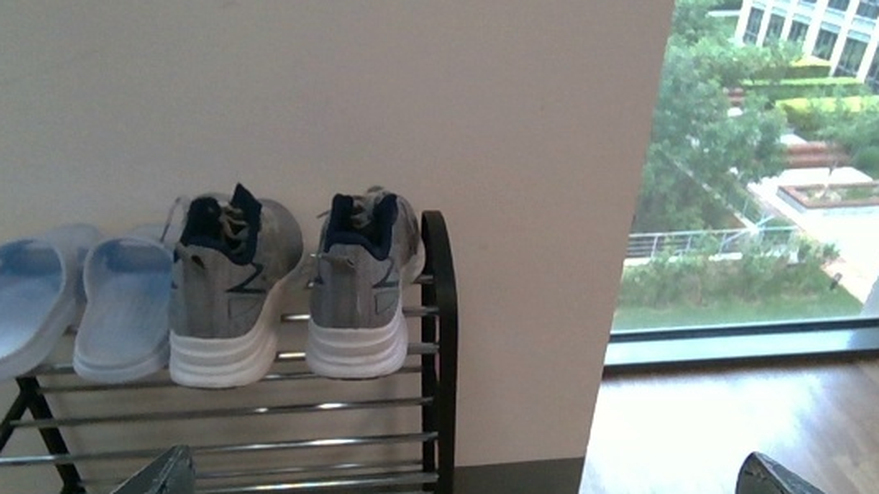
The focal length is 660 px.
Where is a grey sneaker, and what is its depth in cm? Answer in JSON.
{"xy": [240, 248], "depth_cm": 51.5}
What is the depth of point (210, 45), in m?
0.553
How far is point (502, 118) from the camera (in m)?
0.611
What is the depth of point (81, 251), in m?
0.585
